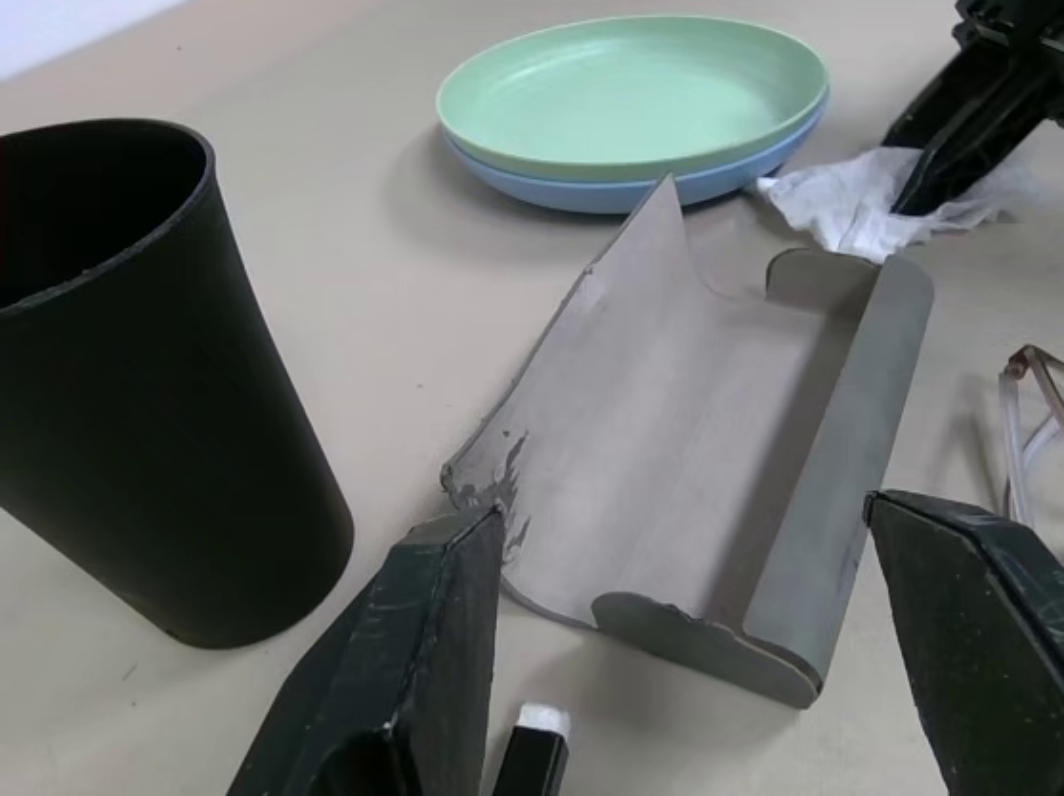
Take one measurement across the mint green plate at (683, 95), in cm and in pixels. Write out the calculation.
True size ≈ 18.4 cm
Opposite edges: (438, 109), (825, 88)
Apparent size = √((825 − 438)² + (109 − 88)²) = 388 px
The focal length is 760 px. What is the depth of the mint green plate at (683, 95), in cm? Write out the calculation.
Distance from the camera = focal length × true size / apparent size = 760 × 18.4 / 388 = 36.0 cm
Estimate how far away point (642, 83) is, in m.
0.405
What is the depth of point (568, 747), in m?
0.183
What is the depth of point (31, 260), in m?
0.163
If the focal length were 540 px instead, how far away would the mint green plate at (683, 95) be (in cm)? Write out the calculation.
Distance from the camera = focal length × true size / apparent size = 540 × 18.4 / 388 = 25.6 cm
